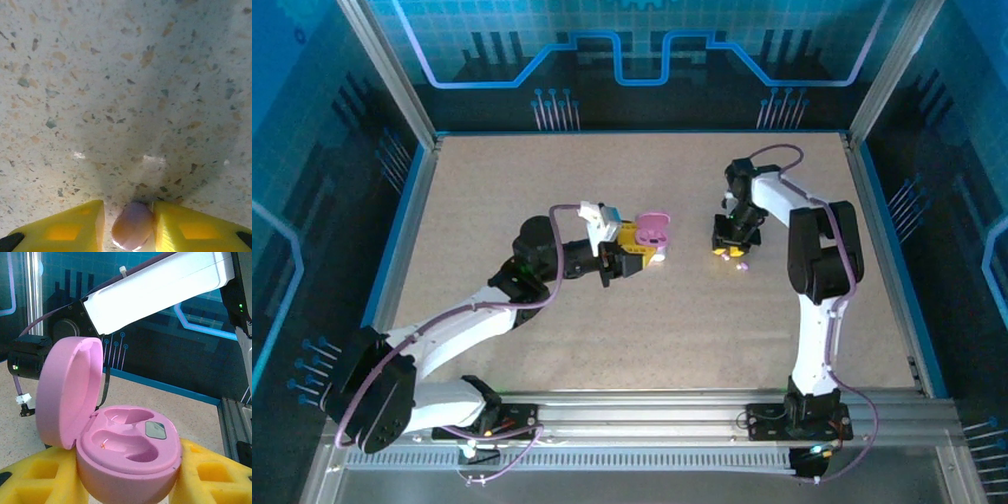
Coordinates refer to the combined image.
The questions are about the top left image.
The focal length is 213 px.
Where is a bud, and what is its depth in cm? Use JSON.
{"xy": [133, 223], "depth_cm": 8.2}
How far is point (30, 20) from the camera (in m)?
0.062
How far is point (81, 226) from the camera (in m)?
0.067
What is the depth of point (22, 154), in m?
0.090
